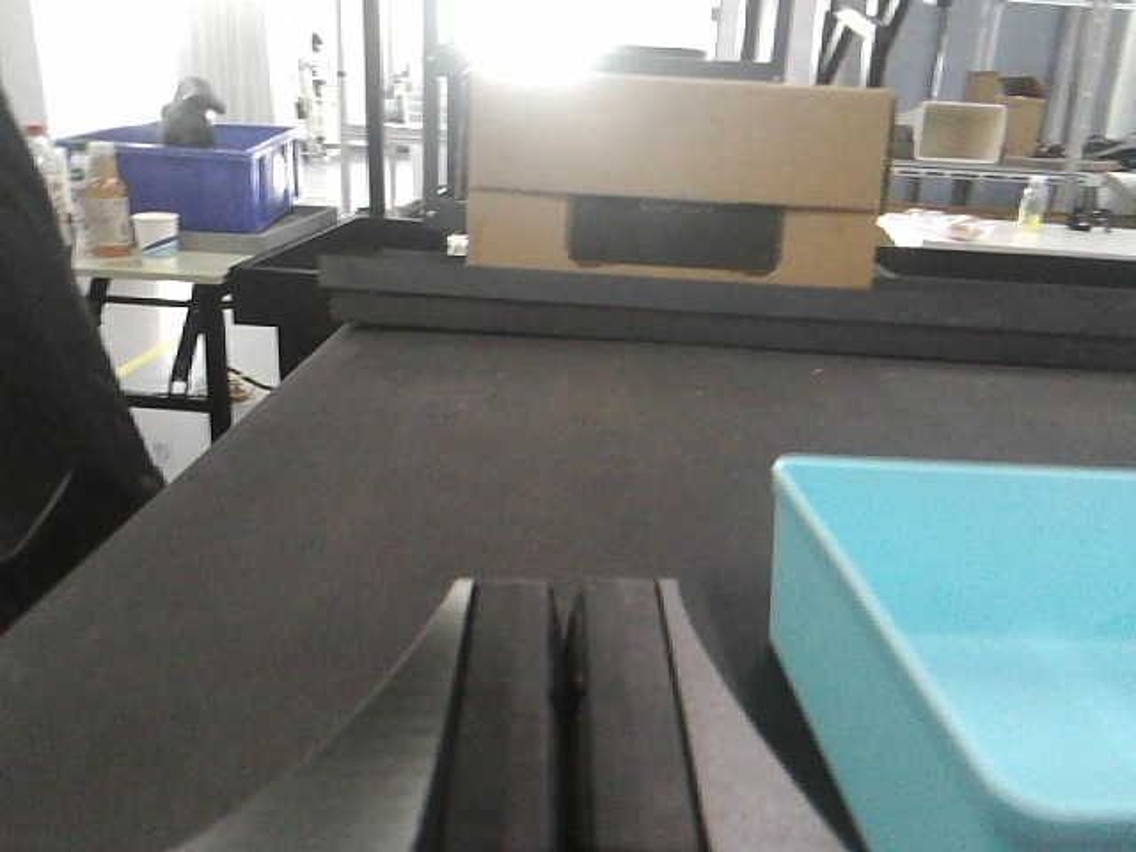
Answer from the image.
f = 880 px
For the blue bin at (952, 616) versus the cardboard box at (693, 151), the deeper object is the cardboard box.
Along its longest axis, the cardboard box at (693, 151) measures 44.9 centimetres.
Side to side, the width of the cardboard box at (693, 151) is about 20.8 centimetres.
